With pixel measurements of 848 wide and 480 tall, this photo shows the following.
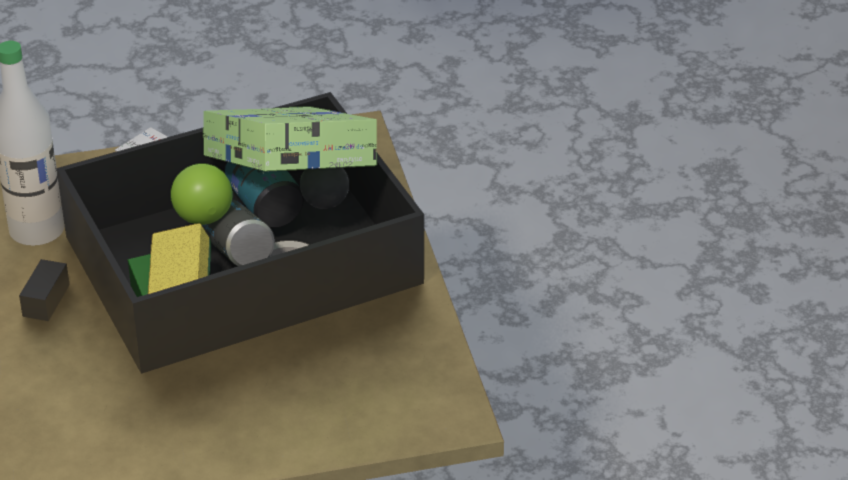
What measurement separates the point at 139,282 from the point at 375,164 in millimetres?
342

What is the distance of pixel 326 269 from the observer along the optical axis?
2631mm

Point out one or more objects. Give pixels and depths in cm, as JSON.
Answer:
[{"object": "can", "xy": [266, 193], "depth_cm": 272.7}, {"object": "sponge", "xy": [179, 257], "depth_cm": 261.7}]

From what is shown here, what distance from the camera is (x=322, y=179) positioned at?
271.5 centimetres

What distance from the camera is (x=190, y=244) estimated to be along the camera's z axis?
262.5 centimetres

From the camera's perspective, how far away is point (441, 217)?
3828 mm

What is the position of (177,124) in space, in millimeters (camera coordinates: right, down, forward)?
(-488, -229, 4046)

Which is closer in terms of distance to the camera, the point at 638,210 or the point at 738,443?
the point at 738,443

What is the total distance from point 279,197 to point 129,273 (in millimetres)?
225

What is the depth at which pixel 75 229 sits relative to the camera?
8.929 feet

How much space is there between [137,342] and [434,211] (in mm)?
1350

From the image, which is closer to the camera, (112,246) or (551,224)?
(112,246)

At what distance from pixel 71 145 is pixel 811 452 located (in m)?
1.563

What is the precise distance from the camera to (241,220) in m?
2.665

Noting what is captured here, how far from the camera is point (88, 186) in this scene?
9.035 feet

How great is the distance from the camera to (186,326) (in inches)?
101.57

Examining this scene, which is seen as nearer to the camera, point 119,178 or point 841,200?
point 119,178

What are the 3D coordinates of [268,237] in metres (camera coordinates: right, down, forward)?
(-0.204, -0.003, 2.675)
